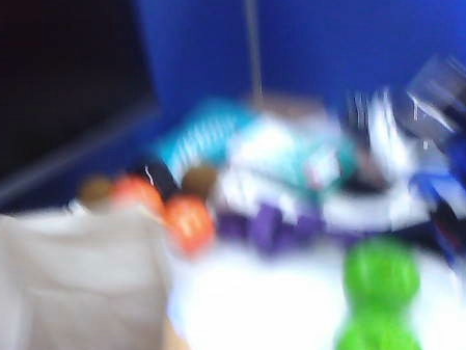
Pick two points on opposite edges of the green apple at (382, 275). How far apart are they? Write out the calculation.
Real size ≈ 7.5 cm
Endpoints: (345, 275), (419, 275)
Size in pixels = 419 − 345 = 74 px
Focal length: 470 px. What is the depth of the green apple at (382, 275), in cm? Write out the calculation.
Depth = focal length × real size ÷ size in pixels = 470 × 7.5 ÷ 74 = 47.6 cm
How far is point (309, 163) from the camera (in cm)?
62.6
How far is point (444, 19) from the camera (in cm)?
71.6
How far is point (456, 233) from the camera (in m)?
0.346
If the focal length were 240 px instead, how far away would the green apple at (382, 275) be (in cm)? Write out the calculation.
Depth = focal length × real size ÷ size in pixels = 240 × 7.5 ÷ 74 = 24.3 cm
